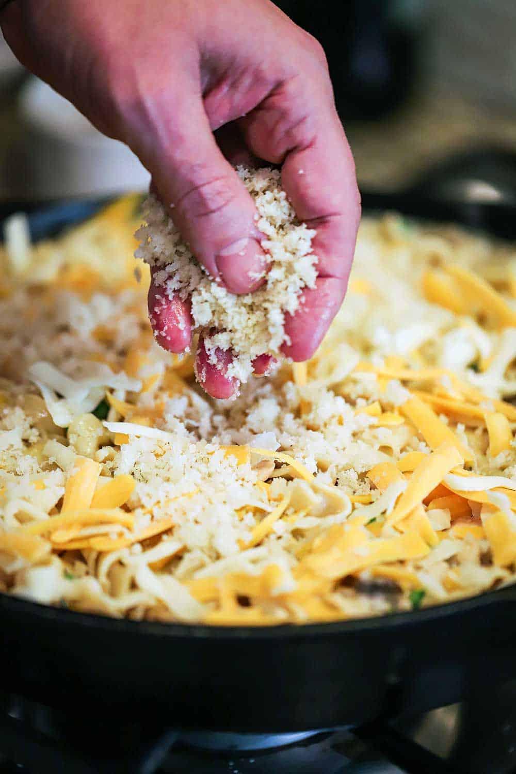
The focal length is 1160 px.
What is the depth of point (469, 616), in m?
0.342
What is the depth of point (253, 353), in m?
0.406
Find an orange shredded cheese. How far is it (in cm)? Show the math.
Position in the image: (425, 480)
Edge pixels: (389, 521), (455, 446)
Size in the image = sqrt((455 - 389)**2 + (521 - 446)**2) = 100 px
Real size ~ 3.5 cm
Distance = focal length * real size / size in the image = 1160 * 3.5 / 100 = 40.6 cm
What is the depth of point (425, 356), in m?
0.505
